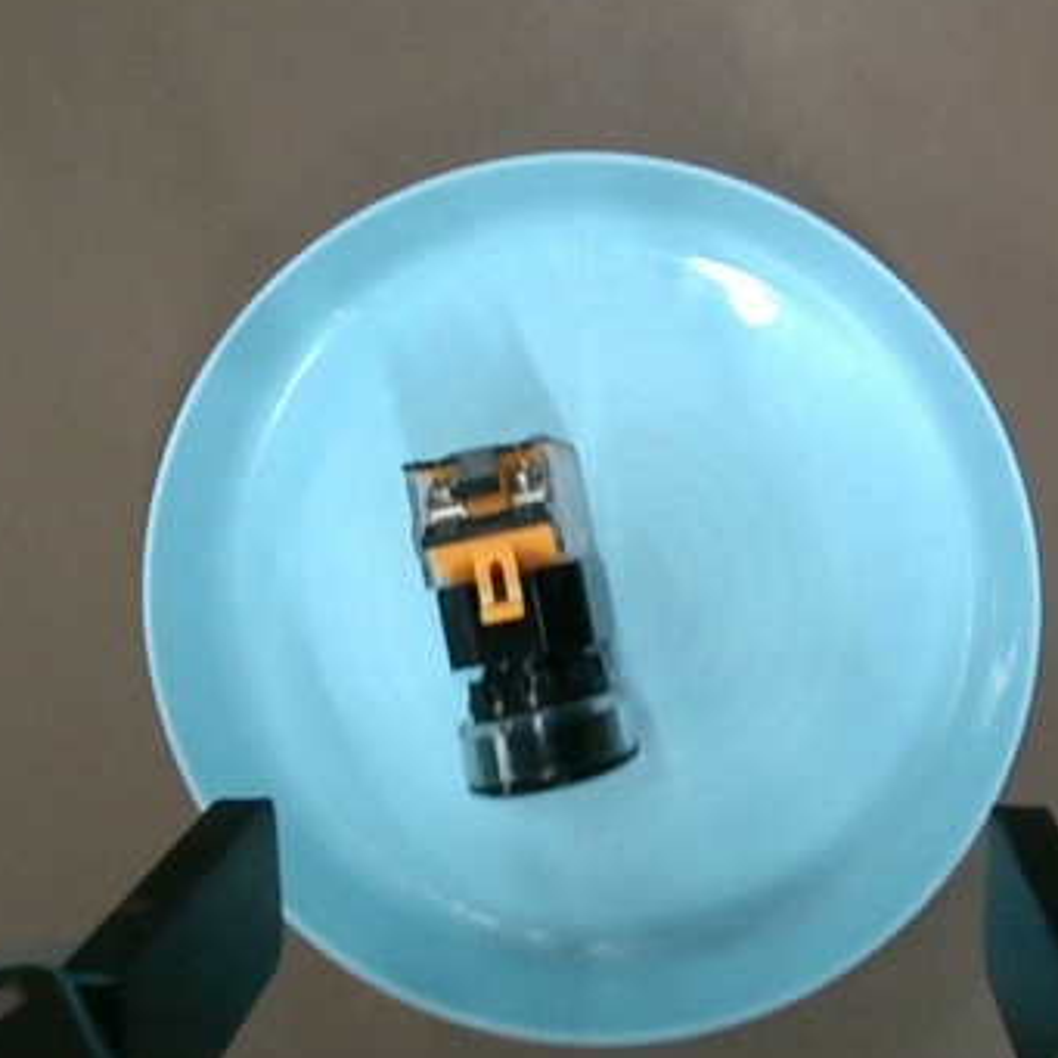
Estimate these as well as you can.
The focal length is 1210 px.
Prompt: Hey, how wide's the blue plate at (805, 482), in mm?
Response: 185 mm

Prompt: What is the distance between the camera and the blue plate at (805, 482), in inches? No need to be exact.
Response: 10 in

